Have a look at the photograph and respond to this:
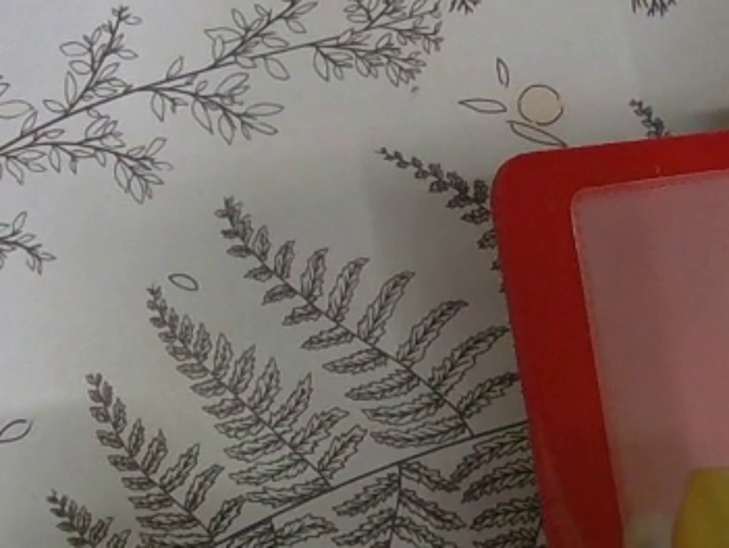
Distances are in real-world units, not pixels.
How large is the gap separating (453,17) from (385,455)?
2.99 inches

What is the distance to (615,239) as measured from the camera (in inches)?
4.82

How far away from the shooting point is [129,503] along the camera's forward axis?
13.5cm

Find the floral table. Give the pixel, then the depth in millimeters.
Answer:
(106, 138), 138 millimeters

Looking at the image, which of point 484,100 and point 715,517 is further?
point 484,100

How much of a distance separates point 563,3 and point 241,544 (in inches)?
4.24

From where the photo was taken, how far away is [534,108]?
5.59 inches

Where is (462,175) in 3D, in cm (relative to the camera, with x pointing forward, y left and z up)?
(14.1, -1.6, 1.7)

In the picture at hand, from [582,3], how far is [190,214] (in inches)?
3.05

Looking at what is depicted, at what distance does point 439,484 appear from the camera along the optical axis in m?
0.138

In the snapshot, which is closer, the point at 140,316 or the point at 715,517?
the point at 715,517

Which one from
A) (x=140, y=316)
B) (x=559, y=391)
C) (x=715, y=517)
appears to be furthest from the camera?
(x=140, y=316)

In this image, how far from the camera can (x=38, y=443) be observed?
13.5 centimetres

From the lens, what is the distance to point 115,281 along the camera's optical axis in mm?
137

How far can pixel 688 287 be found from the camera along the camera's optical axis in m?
0.125

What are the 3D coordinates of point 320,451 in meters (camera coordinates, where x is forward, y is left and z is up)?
(0.137, 0.008, -0.029)

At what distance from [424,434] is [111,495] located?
0.054 meters

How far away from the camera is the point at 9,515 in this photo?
0.134 m
